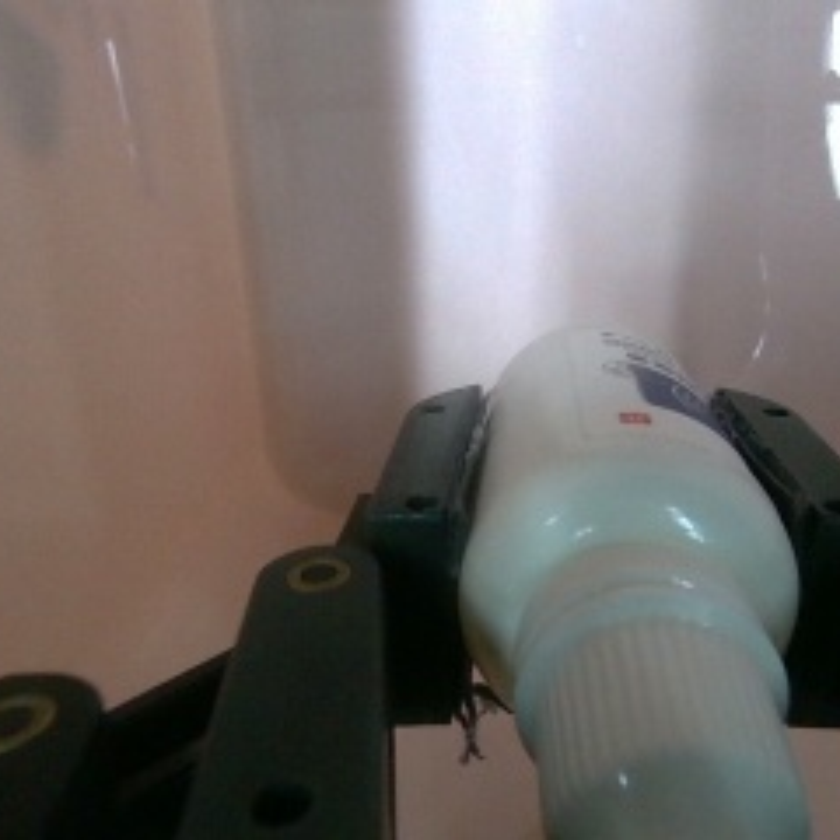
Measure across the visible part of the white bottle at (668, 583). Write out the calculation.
Actual size ≈ 3.2 cm
Opposite edges: (462, 592), (794, 578)
Apparent size = √((794 - 462)² + (592 - 578)²) = 332 px
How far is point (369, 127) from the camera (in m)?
0.15
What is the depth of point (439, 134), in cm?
15.4
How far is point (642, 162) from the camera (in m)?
0.16
